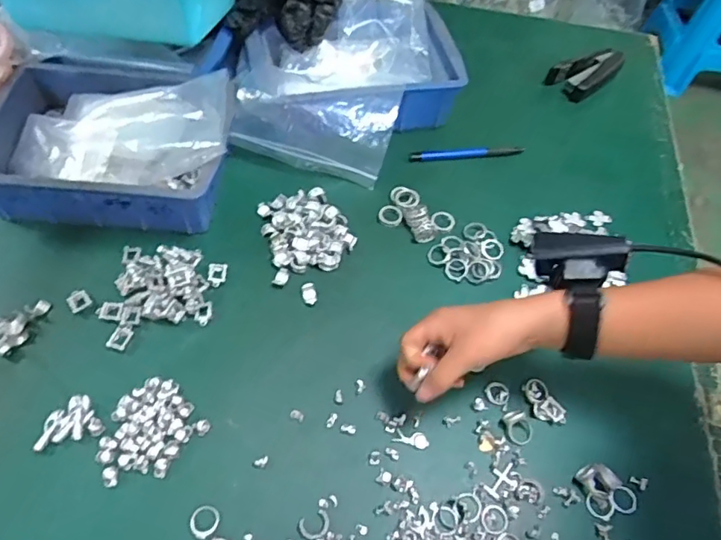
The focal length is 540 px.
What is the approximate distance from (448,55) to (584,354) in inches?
16.94

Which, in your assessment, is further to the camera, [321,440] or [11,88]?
[11,88]

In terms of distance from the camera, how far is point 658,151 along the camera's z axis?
0.694 metres

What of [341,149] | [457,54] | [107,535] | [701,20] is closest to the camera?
[107,535]

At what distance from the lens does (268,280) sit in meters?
0.546

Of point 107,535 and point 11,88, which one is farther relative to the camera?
point 11,88

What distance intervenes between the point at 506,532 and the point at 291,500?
0.172 m

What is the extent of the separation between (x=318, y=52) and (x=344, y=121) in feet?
0.571

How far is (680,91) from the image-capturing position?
192.0 cm

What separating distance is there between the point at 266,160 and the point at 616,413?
45.0 cm

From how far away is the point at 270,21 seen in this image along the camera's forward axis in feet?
2.179

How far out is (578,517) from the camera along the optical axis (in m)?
0.440

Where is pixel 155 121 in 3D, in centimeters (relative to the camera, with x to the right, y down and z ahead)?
(-20.8, -15.0, 55.0)

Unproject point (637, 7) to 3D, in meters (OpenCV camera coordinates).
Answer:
(1.020, -0.968, 2.000)

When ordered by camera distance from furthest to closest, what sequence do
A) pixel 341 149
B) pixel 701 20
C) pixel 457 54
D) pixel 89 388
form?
1. pixel 701 20
2. pixel 457 54
3. pixel 341 149
4. pixel 89 388

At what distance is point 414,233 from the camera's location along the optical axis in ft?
1.930

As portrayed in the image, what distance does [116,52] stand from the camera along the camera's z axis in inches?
24.29

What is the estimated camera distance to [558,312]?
0.403 metres

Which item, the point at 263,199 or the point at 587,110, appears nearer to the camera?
the point at 263,199

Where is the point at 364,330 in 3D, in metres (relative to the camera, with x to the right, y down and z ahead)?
(0.004, 0.059, 0.524)

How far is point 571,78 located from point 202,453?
653 millimetres

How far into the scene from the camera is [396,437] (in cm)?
46.6

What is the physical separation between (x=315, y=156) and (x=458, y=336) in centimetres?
30.0
